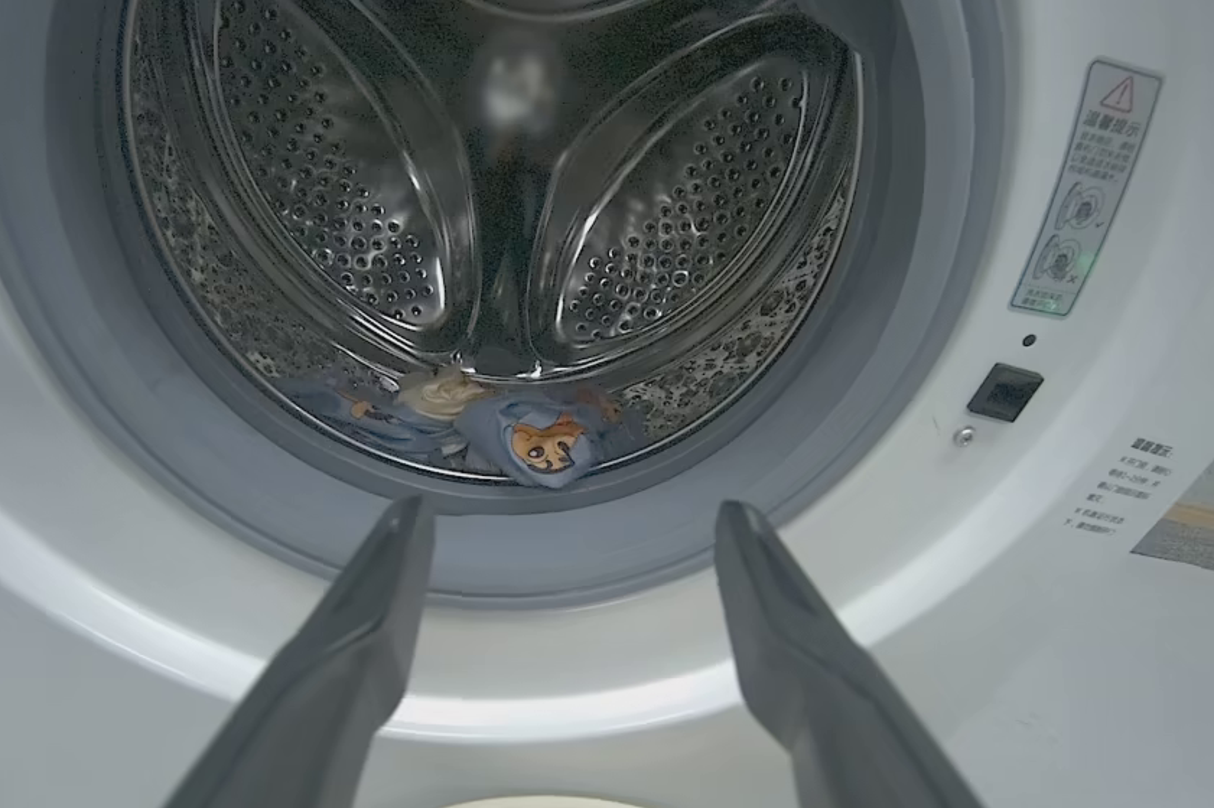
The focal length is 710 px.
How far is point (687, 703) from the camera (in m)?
0.373
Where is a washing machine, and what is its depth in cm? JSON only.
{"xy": [885, 225], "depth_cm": 25.7}
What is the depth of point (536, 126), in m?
0.528
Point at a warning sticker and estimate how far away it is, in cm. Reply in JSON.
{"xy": [1123, 88], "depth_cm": 21.6}
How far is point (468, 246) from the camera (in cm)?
58.9
